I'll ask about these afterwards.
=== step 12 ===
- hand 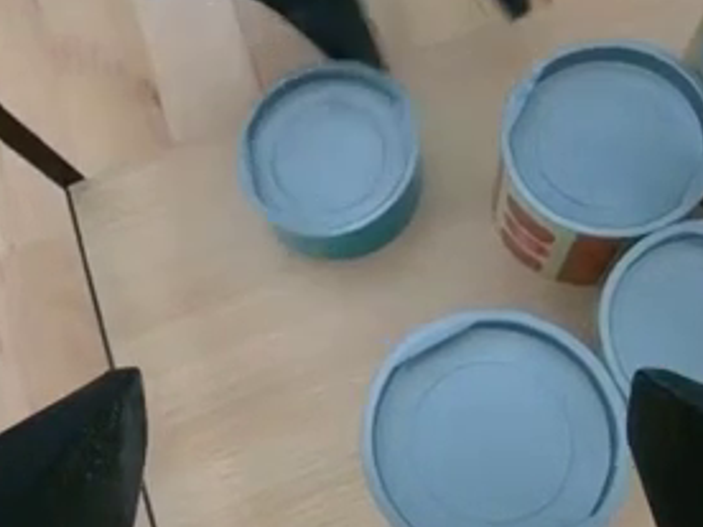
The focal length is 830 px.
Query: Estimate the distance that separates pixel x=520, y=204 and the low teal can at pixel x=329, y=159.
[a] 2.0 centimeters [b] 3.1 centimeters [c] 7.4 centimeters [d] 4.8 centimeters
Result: c
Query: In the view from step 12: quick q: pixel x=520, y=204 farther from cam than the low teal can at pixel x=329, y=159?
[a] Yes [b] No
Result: b
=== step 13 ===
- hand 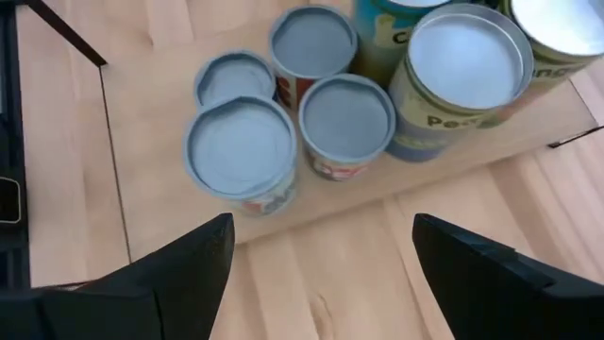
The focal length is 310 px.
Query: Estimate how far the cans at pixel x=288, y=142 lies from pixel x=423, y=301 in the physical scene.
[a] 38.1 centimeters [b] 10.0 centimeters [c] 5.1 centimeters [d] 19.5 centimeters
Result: d
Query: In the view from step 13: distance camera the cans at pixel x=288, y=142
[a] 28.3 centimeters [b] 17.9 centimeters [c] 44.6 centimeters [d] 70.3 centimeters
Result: b
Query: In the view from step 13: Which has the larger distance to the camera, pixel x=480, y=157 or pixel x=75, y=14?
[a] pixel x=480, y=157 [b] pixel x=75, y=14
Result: b
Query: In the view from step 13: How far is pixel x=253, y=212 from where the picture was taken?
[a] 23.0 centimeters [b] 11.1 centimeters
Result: a
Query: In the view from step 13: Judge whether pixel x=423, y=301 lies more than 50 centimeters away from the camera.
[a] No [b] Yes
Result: a
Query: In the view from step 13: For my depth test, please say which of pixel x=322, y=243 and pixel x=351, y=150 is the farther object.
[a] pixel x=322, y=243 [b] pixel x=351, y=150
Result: a
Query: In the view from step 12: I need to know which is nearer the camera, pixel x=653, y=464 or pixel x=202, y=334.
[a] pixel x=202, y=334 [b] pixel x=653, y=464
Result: b
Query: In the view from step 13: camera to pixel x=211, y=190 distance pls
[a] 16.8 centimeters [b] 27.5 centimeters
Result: a
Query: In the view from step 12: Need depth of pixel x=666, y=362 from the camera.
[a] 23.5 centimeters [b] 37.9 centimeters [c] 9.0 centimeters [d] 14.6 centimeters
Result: a
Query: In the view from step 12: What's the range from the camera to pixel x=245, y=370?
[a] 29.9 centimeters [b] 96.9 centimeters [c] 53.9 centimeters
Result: a
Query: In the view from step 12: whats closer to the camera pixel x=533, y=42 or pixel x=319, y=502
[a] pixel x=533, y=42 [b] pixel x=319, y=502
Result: b
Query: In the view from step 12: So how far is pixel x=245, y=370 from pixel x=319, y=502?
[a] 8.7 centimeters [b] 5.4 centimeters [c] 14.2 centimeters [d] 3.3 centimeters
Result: b
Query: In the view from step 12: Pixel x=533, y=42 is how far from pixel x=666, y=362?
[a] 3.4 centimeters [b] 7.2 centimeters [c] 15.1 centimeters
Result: c
